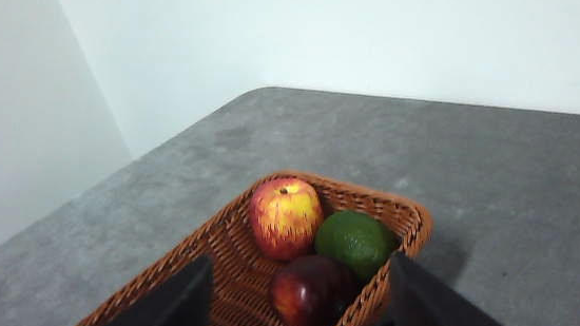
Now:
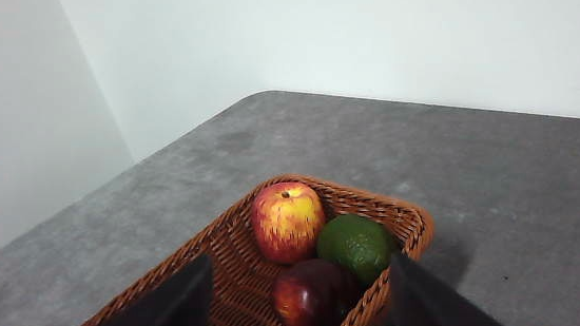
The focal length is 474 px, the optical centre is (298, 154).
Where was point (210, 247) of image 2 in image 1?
[208, 244]
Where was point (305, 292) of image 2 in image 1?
[303, 289]
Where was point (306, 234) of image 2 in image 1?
[304, 231]
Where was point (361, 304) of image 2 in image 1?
[359, 300]
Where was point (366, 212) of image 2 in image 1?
[364, 208]
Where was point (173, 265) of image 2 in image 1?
[171, 262]
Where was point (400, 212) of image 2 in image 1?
[398, 208]
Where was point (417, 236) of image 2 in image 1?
[415, 233]
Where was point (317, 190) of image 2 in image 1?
[316, 186]
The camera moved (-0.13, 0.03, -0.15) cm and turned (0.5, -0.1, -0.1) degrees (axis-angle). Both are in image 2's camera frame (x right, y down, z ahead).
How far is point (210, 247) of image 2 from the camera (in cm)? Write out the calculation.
Match in image 1: (208, 244)
Lens distortion: small
Corrected for the turn = (208, 244) rotated by (-0.5, 0.1, 0.1) degrees = (209, 248)
Disparity in x = 209 − 210 = -1 px, too small to triangulate
Depth by eye ≈ 44.0 cm
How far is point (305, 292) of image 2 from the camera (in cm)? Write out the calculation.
Match in image 1: (303, 289)
Lens distortion: small
Corrected for the turn = (303, 289) rotated by (-0.5, 0.1, 0.1) degrees = (304, 293)
Disparity in x = 304 − 305 = -1 px, too small to triangulate
Depth by eye ≈ 34.3 cm
